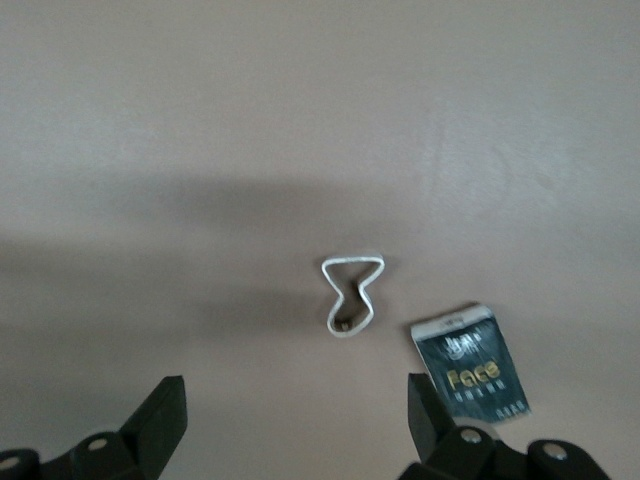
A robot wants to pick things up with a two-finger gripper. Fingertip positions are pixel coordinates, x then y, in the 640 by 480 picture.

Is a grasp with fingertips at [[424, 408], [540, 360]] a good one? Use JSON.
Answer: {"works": true}

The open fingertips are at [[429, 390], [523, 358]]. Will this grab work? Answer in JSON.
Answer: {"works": true}

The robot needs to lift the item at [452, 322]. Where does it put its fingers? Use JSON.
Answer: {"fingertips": [[420, 380], [520, 344]]}

